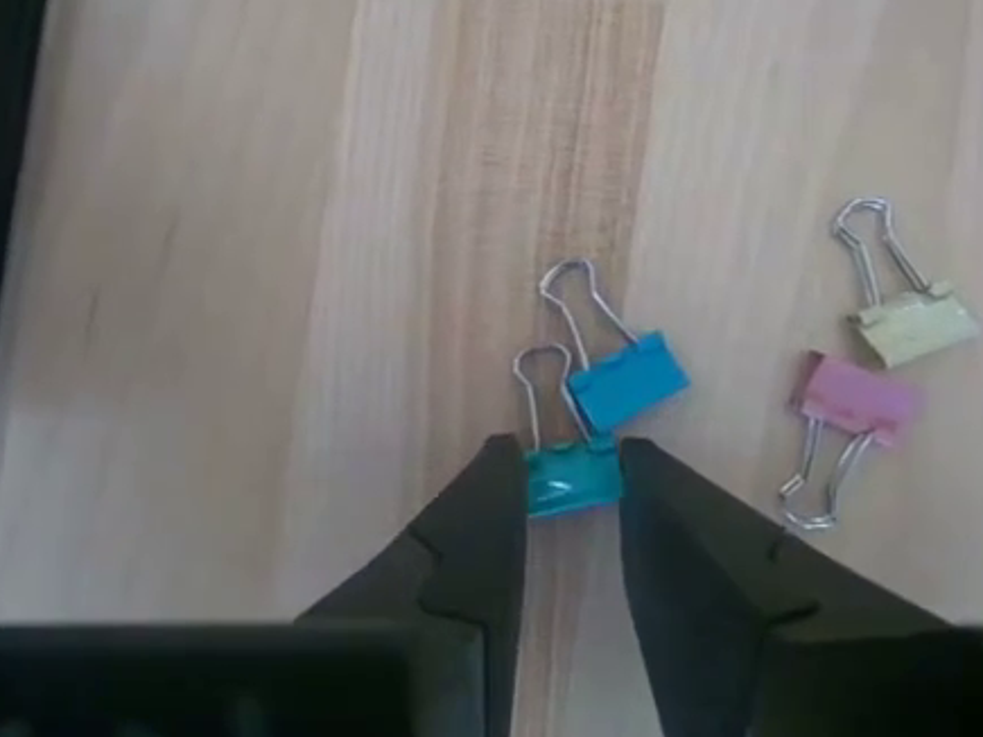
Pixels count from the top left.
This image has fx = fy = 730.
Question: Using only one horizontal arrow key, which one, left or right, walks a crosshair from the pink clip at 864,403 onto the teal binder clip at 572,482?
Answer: Left.

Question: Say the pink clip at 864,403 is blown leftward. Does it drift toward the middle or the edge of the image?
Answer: The middle.

